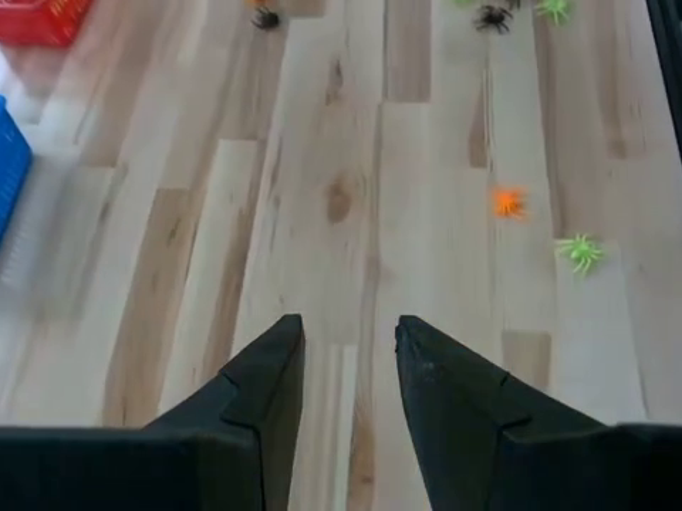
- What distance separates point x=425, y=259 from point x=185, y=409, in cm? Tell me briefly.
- Just about 28.7 cm.
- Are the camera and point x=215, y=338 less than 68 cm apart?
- Yes
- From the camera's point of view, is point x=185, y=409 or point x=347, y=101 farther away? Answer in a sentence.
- It would be point x=347, y=101.
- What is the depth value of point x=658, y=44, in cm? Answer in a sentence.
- Point x=658, y=44 sits about 39.9 cm away.
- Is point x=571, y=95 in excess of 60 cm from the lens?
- No
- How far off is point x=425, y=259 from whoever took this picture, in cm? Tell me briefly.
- Estimated at 33.7 cm.
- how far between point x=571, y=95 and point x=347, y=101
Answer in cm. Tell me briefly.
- About 18.2 cm apart.
